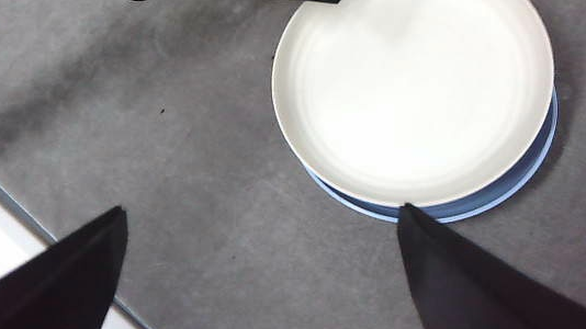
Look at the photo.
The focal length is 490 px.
Which side should I shove the white plate seen at (413, 87) from, left or right, so it slides out of the frame across the closer side edge?
left
To slide the white plate seen at (413, 87) away from the centre of the photo, which side of it should you push on, left or right?
left
